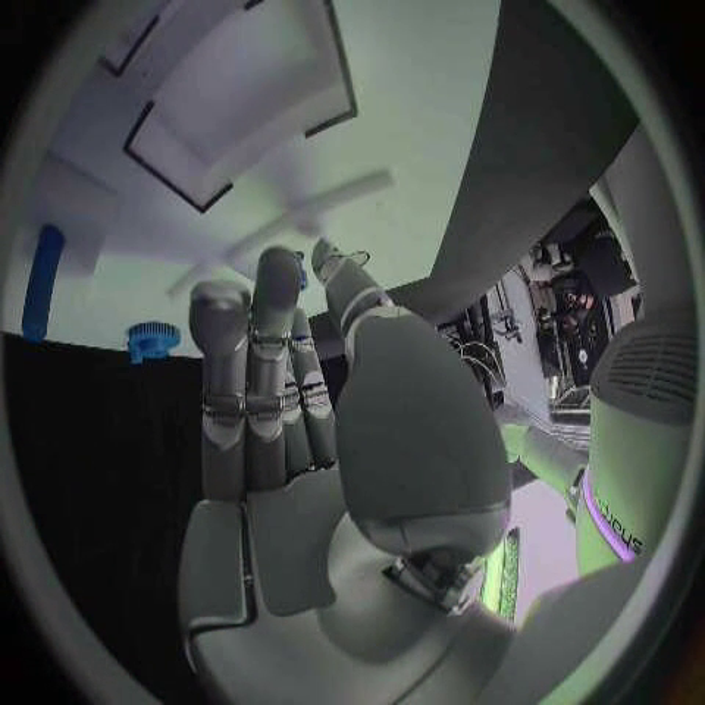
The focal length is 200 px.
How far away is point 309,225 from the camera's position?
4.25 inches

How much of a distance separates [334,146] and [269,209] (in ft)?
0.145

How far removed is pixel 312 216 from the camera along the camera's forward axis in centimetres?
10.2

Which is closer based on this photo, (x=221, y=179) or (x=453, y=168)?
(x=221, y=179)

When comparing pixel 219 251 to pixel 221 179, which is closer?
pixel 221 179

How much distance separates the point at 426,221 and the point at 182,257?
0.171 meters

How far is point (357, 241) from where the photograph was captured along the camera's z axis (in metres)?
0.136

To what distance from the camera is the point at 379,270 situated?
0.617ft

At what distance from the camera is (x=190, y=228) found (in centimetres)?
7.9

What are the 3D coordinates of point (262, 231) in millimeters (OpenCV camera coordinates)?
(-50, -57, 104)

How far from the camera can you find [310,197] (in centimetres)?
9.2

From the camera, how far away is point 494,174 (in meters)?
0.093

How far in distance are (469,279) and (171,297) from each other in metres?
0.383

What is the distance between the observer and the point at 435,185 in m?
0.099

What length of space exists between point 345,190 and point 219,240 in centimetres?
7.7

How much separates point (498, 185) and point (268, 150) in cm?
15.7

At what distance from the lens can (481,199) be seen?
116mm

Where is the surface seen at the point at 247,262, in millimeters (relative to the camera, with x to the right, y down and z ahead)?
(-69, -49, 122)

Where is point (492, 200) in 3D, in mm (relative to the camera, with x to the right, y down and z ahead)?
(120, -98, 117)

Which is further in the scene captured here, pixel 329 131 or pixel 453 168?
pixel 453 168

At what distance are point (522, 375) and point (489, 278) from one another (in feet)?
8.041

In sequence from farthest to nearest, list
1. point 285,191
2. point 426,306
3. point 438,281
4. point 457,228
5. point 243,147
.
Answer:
point 426,306, point 438,281, point 457,228, point 285,191, point 243,147

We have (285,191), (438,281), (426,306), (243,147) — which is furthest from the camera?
(426,306)
